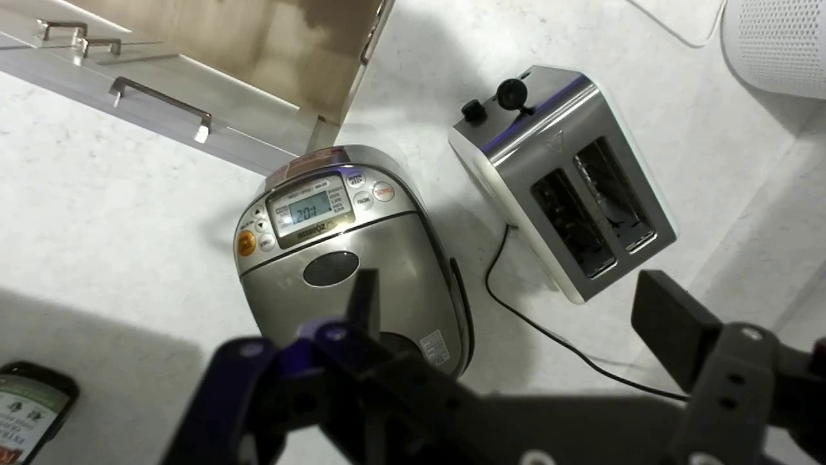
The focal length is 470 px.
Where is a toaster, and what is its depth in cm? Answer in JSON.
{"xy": [540, 141], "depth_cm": 48.8}
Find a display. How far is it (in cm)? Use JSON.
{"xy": [313, 205], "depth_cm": 49.5}
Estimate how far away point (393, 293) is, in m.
0.511
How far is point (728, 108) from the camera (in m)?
0.711
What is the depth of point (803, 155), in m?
0.732
